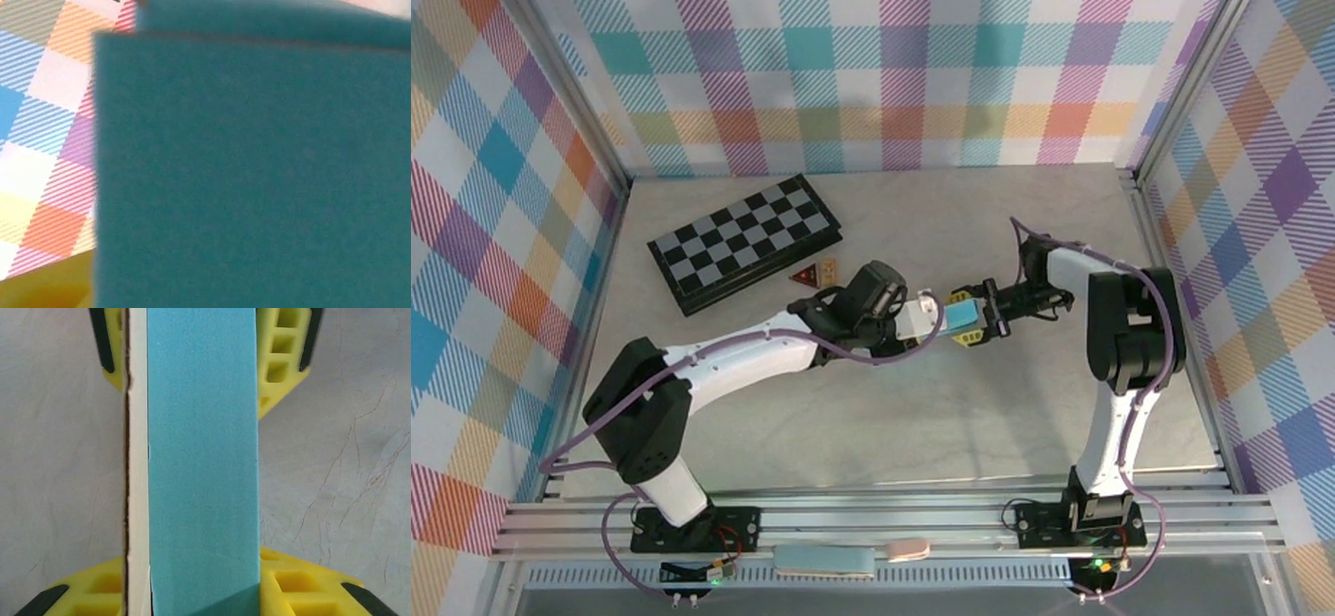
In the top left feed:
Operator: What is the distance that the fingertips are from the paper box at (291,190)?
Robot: approx 5.1 centimeters
